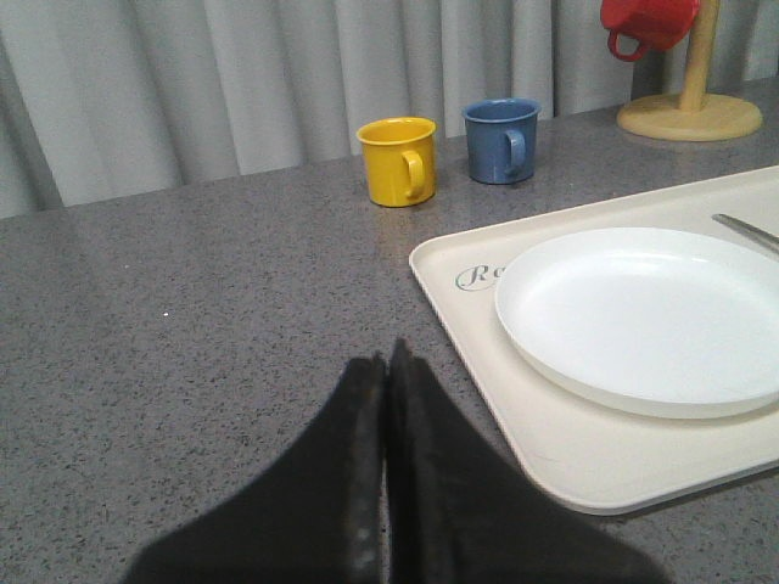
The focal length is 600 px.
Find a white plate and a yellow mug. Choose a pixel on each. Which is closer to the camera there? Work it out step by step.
White plate: at (650, 321), depth ≈ 38.2 cm
Yellow mug: at (398, 152), depth ≈ 55.8 cm
Comparison: 38.2 < 55.8
Answer: white plate
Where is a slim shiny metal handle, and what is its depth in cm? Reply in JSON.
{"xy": [750, 231], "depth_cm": 47.0}
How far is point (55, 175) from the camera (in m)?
0.677
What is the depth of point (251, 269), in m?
0.510
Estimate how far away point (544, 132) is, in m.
0.750
